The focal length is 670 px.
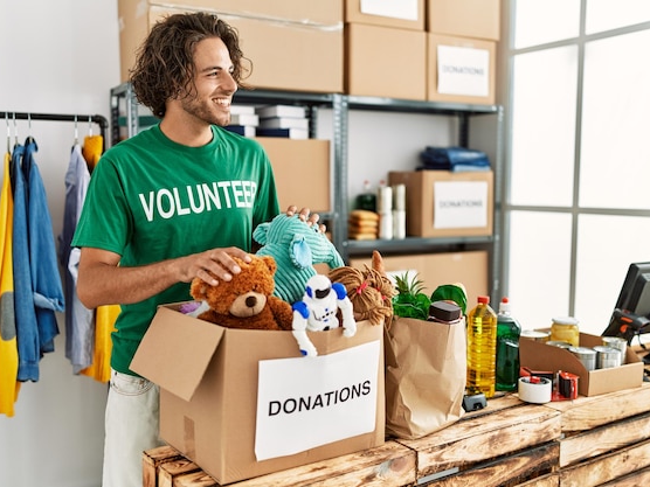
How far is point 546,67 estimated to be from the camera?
337 centimetres

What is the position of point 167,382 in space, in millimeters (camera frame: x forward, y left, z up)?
(1120, 263, -233)

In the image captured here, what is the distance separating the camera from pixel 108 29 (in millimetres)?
2794

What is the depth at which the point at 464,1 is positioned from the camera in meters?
3.27

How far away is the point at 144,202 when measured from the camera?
4.85 feet

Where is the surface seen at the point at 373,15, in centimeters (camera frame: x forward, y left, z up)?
(299, -22, 102)

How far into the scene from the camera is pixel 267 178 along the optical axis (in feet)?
5.64

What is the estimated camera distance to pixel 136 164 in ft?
4.91

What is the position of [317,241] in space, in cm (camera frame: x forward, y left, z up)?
(130, 1, 0)

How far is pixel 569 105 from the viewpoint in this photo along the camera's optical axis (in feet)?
10.7

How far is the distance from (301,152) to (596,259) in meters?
1.49

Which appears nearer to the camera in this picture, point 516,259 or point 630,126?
point 630,126

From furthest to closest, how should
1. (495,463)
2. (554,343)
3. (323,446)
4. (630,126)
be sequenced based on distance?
(630,126), (554,343), (495,463), (323,446)

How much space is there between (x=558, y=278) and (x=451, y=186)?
70cm

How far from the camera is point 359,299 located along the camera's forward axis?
1.21 meters

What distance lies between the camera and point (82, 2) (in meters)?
2.73

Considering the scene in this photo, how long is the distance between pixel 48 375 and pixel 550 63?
108 inches

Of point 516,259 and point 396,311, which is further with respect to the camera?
point 516,259

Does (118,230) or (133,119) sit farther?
(133,119)

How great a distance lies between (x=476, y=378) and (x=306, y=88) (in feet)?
5.43

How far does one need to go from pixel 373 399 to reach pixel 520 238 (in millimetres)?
2561

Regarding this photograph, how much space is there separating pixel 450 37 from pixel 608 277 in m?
1.35

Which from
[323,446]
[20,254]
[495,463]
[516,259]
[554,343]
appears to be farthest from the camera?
[516,259]
